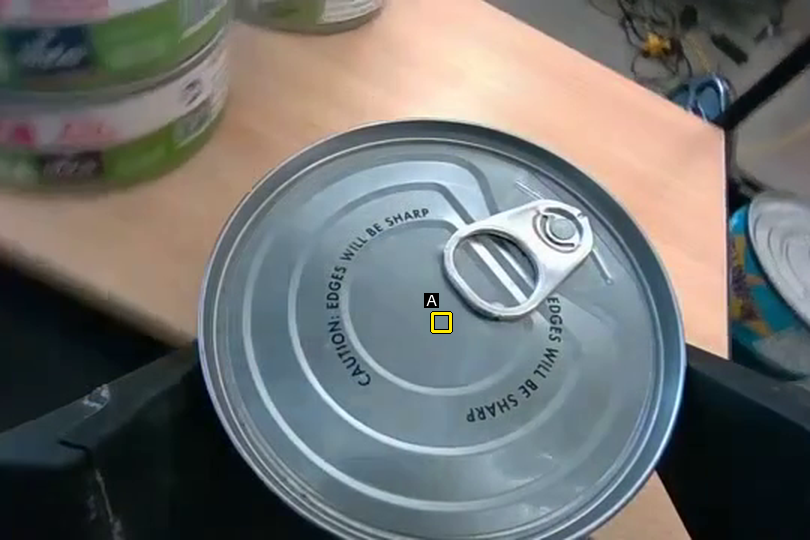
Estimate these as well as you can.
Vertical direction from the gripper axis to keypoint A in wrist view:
up
